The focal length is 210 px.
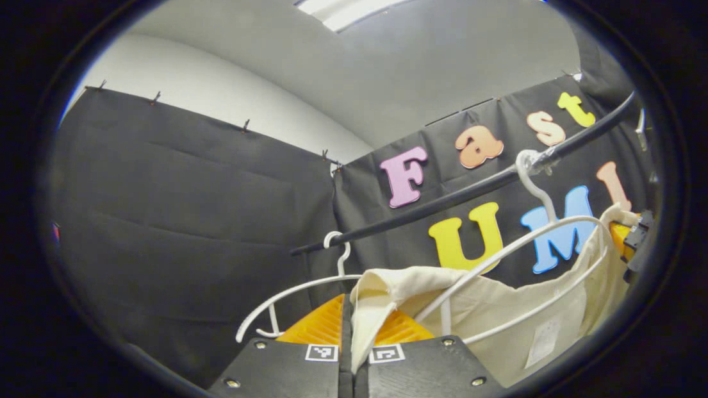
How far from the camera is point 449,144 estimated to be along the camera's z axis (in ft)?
3.244

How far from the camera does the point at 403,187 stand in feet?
3.527

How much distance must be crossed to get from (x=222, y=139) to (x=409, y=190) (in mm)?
1069

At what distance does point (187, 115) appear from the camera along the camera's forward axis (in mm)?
766

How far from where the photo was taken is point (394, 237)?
38.57 inches

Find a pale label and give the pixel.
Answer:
(543, 341)

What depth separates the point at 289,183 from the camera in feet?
3.706

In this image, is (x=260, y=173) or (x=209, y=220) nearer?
(x=209, y=220)

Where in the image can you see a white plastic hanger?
[519, 257]

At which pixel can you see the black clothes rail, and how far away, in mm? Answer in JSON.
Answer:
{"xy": [455, 197], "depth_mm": 222}

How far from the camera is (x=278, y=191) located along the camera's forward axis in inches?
40.62

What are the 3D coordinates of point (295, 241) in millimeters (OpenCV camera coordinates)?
(-279, 233, 936)

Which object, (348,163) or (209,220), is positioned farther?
(348,163)

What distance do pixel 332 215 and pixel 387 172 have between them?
1.452 ft

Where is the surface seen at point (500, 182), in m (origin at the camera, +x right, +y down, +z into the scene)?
(0.162, -0.018, 0.183)

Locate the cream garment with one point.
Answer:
(501, 315)

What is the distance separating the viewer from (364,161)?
133.7 centimetres

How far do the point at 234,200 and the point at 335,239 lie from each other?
67.9 centimetres

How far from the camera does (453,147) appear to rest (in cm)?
97.0

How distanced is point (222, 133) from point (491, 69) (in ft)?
9.546

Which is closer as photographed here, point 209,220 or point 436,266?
point 209,220
